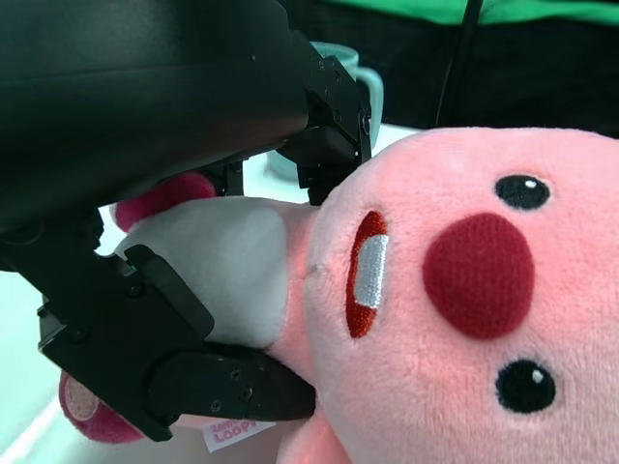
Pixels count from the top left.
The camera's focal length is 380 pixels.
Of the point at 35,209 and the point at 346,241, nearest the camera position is the point at 35,209.
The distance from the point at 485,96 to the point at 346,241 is 69.5 cm.
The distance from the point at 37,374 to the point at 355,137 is 17.6 cm.
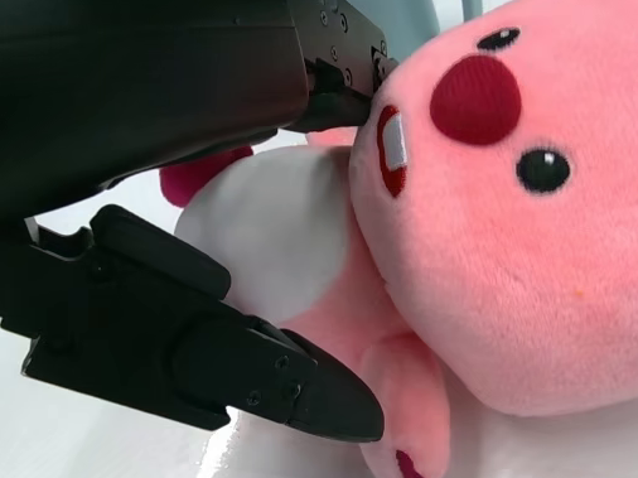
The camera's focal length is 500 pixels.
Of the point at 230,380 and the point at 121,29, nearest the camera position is the point at 121,29.
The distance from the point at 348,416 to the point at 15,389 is 22.8 cm.
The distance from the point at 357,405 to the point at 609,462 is 8.3 cm.
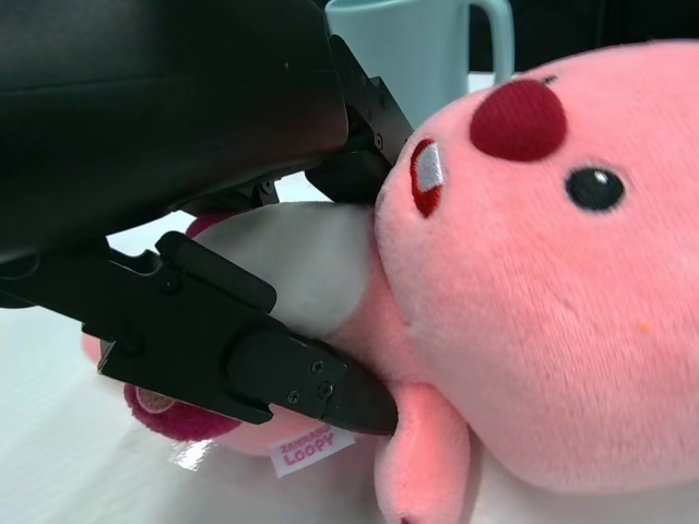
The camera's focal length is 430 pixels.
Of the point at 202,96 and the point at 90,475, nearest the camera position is the point at 202,96.
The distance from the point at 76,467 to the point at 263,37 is 15.7 cm.
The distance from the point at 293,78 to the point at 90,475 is 14.9 cm.
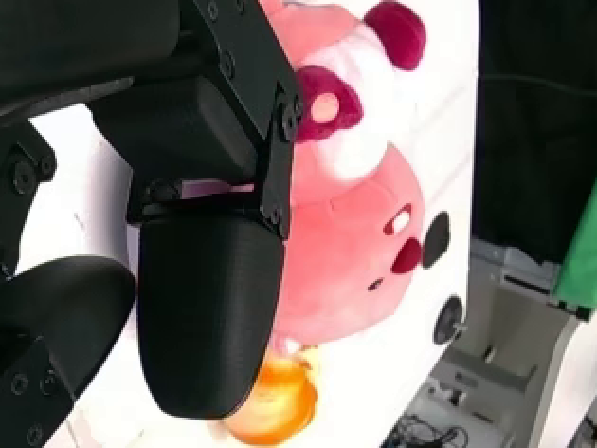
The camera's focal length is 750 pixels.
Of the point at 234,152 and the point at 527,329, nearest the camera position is the point at 234,152.
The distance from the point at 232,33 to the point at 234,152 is 2.1 cm.
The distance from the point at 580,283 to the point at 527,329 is 257.3 cm.
